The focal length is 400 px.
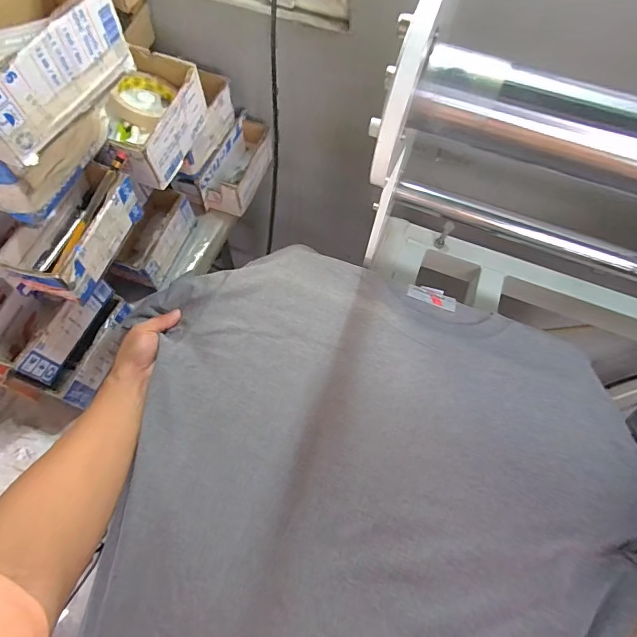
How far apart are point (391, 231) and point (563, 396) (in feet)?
1.229

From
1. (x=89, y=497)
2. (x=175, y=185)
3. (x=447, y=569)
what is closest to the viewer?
(x=89, y=497)

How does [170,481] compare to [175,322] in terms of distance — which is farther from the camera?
[175,322]

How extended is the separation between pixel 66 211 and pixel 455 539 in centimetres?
57.7

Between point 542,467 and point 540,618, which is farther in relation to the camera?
point 542,467

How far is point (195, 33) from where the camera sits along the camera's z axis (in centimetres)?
65.9

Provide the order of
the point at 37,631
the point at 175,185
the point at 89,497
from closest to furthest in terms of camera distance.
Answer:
the point at 37,631
the point at 89,497
the point at 175,185

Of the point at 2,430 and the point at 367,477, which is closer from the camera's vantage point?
the point at 367,477

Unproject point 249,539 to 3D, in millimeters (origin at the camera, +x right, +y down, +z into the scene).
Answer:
(-70, 223, 400)

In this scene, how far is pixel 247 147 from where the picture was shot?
776mm

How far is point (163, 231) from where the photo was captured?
0.615m

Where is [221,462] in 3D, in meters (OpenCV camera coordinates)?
(-0.105, 0.155, 0.427)

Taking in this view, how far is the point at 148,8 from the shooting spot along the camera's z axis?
0.617 m

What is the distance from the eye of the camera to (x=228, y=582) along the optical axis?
383mm

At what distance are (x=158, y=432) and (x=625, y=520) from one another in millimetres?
522

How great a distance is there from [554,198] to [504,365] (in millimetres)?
432

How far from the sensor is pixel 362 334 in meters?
0.496

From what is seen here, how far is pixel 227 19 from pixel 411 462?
0.695 meters

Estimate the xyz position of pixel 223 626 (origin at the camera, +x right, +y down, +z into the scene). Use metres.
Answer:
(-0.089, 0.286, 0.368)

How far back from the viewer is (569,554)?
41.1 cm

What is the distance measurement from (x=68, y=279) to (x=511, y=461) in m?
0.518

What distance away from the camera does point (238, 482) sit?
1.379 ft

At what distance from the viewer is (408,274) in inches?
26.83
